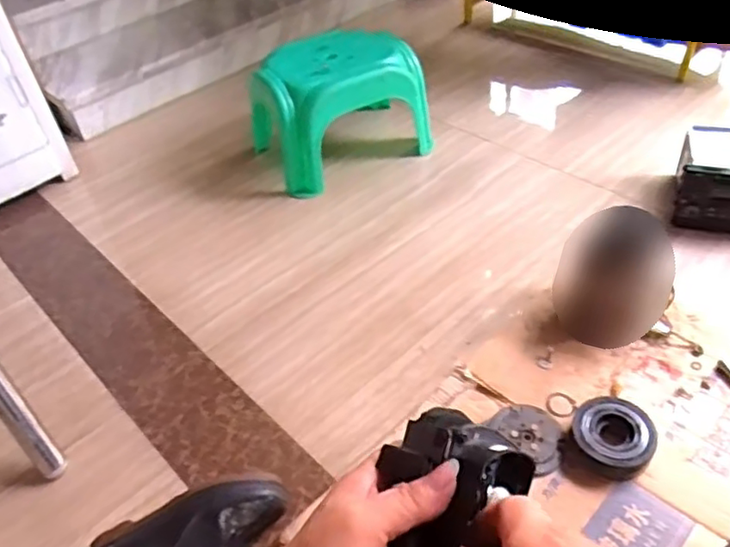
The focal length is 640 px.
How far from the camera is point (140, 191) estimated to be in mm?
1535

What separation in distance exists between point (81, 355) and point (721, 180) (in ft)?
3.867

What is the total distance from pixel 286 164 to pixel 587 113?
81.8cm

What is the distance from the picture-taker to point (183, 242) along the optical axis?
134.2 cm

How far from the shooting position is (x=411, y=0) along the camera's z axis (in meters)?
2.329

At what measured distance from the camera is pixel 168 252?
1329mm

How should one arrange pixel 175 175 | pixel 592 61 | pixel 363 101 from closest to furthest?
pixel 363 101 → pixel 175 175 → pixel 592 61

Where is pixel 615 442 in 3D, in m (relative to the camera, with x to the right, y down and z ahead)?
(0.327, 0.221, 0.833)

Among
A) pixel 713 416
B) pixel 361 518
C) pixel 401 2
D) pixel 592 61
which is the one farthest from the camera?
pixel 401 2

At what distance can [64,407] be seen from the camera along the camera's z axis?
1.029m

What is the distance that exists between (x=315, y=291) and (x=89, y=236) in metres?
0.589

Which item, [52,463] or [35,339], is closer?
[52,463]

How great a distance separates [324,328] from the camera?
109.0cm

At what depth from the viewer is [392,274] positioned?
46.27 inches

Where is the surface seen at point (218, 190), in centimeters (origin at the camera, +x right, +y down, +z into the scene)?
(-33.9, -19.2, 147.5)

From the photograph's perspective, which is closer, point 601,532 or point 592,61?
point 601,532

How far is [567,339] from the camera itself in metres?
1.010

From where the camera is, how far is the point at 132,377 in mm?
1055

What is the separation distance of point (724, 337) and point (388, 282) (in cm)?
54.6

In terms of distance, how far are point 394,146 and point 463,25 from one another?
792 mm

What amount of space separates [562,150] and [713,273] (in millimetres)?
479

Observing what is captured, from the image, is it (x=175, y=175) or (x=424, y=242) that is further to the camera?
(x=175, y=175)

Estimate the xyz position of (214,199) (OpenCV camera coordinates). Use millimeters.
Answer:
(-341, -167, 1450)
